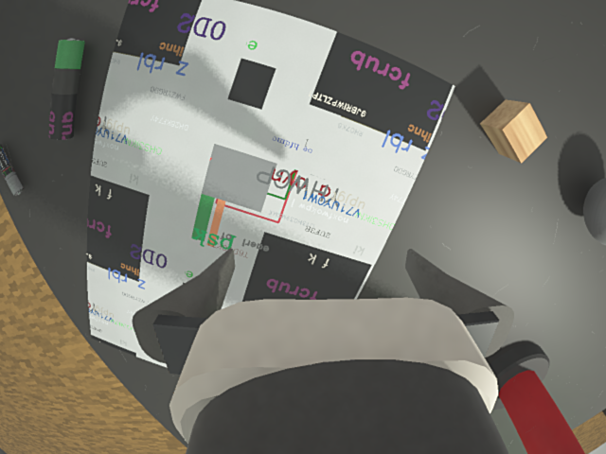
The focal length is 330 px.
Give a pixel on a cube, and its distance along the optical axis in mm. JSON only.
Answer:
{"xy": [514, 130], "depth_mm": 158}

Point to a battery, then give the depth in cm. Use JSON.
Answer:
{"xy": [65, 89], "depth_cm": 15.3}

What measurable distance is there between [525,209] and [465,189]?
0.197 feet

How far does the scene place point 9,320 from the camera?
3.628ft

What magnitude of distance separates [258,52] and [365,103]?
68 millimetres

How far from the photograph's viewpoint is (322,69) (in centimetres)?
17.1

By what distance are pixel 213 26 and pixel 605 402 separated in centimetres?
82.2

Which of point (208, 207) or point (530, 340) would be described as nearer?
point (208, 207)

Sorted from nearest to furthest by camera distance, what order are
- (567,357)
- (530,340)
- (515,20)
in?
1. (515,20)
2. (530,340)
3. (567,357)

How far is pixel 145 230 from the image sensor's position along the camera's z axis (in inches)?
8.26

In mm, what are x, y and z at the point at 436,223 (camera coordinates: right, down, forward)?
(92, -2, 211)

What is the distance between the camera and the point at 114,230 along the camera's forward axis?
209mm

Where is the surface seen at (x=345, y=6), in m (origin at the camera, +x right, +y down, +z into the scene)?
(0.023, -0.126, 0.155)

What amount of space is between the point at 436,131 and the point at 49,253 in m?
0.311

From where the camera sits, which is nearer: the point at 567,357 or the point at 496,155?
the point at 496,155

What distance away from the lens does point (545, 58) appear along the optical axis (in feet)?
0.528

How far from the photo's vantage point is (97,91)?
0.557 feet

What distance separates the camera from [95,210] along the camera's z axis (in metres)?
0.203

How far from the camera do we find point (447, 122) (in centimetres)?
18.3
